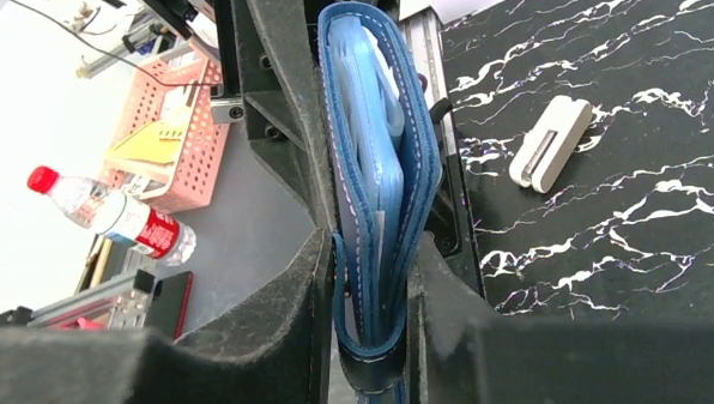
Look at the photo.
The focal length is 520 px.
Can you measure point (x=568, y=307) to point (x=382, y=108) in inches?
15 inches

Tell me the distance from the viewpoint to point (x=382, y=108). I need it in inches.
4 inches

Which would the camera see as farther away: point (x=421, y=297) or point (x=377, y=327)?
point (x=377, y=327)

